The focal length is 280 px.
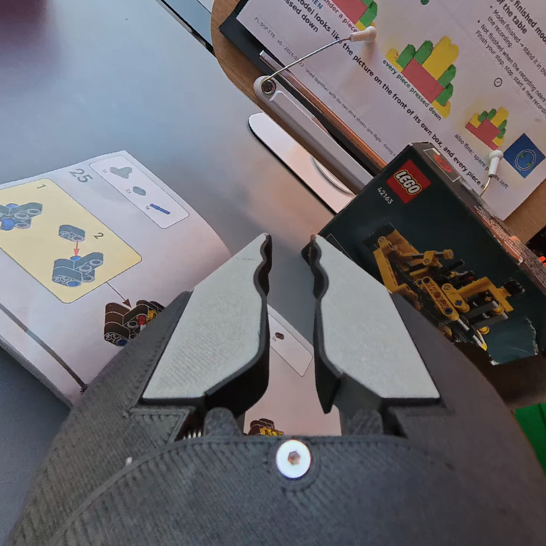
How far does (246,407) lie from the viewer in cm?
7.5

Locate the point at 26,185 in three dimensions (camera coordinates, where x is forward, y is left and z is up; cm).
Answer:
(14.1, 11.5, 4.2)

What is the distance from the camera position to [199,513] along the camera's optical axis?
46 mm

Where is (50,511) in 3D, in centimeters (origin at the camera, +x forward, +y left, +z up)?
(5.1, 3.6, -3.9)

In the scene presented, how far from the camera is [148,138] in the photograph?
0.22m

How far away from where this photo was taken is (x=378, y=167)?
23.4 centimetres

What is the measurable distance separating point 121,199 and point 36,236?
0.04 metres

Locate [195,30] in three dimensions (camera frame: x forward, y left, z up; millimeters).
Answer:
(372, 99, 322)

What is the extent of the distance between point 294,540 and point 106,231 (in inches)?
5.63

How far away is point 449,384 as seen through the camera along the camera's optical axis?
0.213 ft

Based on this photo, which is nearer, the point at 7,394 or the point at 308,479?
the point at 308,479

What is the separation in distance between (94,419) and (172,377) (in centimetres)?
1.6

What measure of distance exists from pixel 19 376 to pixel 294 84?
249 mm

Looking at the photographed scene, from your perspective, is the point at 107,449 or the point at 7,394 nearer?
the point at 107,449

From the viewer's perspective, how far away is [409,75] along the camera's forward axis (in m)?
0.22

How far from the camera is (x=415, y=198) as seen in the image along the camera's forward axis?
16.9cm

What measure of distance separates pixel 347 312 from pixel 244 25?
0.804 ft

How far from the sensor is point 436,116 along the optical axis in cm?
22.4

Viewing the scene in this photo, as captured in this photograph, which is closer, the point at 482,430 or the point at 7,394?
the point at 482,430

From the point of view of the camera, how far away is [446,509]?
4.3 cm
